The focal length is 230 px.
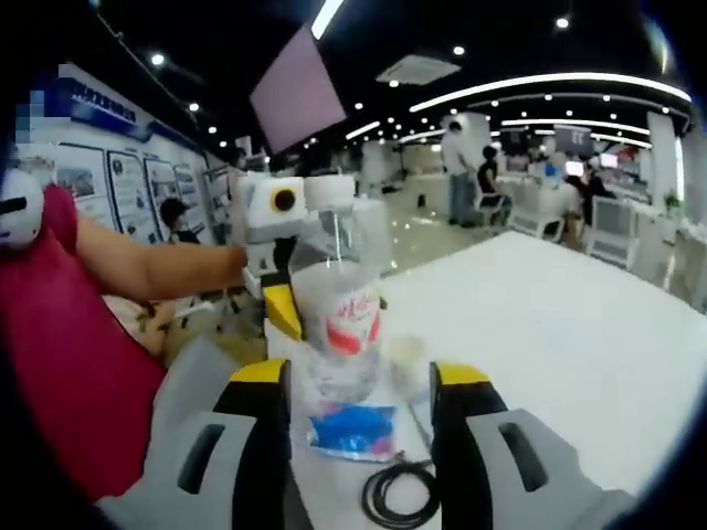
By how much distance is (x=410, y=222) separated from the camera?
14.292 feet

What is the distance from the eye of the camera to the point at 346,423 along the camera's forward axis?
0.299 m

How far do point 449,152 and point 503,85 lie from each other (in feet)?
6.127

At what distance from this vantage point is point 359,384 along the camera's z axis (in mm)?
157

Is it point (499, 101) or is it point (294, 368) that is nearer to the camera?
point (294, 368)

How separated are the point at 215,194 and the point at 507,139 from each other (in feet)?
17.038

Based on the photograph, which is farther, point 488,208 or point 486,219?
point 486,219

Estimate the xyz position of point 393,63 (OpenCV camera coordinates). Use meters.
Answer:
(0.461, -2.559, 2.211)

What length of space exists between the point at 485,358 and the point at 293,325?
0.426 metres

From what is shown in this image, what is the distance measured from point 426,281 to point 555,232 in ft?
6.764

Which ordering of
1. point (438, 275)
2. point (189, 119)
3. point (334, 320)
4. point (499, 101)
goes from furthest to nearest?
point (499, 101) → point (189, 119) → point (438, 275) → point (334, 320)

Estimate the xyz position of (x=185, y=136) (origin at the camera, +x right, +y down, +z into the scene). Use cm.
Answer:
(-301.1, -216.9, 281.2)

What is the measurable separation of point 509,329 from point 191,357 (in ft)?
2.092

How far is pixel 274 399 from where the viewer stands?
6.9cm

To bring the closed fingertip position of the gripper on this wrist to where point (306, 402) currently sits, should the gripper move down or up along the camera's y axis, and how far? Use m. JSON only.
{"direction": "down", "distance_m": 0.212}

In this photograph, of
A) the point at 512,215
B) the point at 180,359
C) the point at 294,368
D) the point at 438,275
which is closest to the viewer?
the point at 180,359

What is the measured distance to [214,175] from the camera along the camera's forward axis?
382.0cm

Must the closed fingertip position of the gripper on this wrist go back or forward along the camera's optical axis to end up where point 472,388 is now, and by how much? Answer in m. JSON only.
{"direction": "back", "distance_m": 0.052}

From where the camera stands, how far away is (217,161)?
395.1 cm

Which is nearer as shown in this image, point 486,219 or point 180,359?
point 180,359

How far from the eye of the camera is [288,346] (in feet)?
1.770

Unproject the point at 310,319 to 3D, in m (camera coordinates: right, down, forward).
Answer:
(-0.029, 0.036, 0.138)

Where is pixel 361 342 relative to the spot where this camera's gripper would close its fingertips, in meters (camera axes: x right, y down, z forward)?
(-0.009, -0.003, 0.016)

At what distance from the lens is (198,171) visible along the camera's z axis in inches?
137.61

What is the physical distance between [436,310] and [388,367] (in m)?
0.223

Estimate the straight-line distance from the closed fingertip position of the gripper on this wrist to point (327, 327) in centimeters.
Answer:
3.4

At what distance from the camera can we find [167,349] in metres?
0.639
